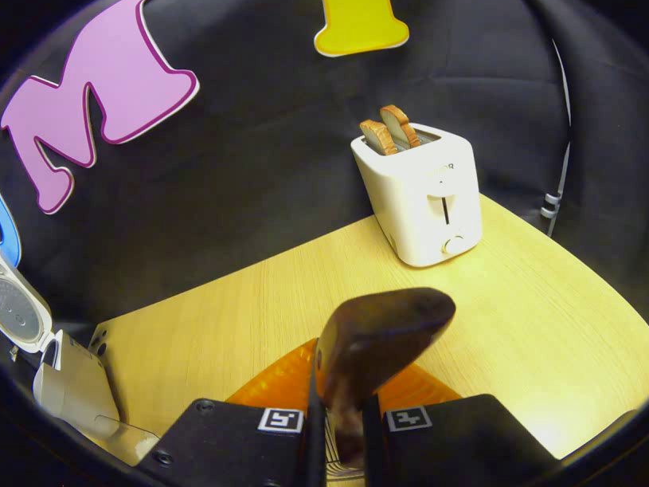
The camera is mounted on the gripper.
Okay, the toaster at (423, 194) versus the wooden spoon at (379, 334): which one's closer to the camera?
The wooden spoon is nearer the lens.
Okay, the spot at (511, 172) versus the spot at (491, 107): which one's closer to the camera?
The spot at (491, 107) is nearer the lens.
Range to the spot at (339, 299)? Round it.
The depth is 36 cm.
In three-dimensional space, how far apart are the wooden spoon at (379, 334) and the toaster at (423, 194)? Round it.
Approximately 24 cm.
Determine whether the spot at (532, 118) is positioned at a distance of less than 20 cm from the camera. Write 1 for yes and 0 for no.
0
